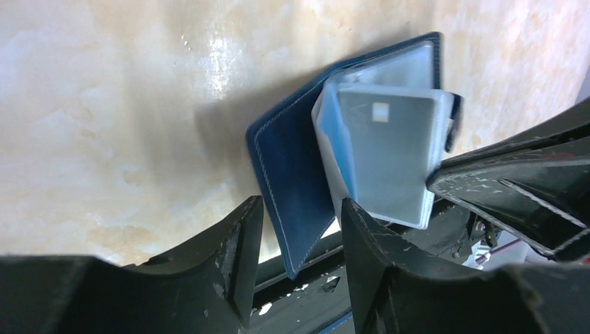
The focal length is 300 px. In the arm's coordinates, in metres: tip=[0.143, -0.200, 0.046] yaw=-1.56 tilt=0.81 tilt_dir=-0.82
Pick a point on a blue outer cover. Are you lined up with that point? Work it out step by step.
Blue outer cover: pixel (285, 160)
Where the gripper would land if lowered vertically: (278, 193)
Gap right in the picture: about 0.008 m
Gap up in the picture: about 0.016 m
Picture right, in the arm's axes = (cos(yaw), sin(yaw)) = (cos(-1.56), sin(-1.56)) = (0.011, -1.000)
Picture up, in the arm's axes = (-sin(yaw), cos(yaw)) = (1.000, 0.011)
Move = gap right * picture right + gap up * picture up = 0.008 * (0.011, -1.000) + 0.016 * (1.000, 0.011) = (0.016, -0.008) m
Goal = tip + move = (0.143, -0.200) + (0.016, -0.008) = (0.159, -0.208) m
Length of the move = sqrt(0.016^2 + (-0.008)^2) = 0.018 m
Lined up (within 0.02 m)? 0.018 < 0.02, so yes
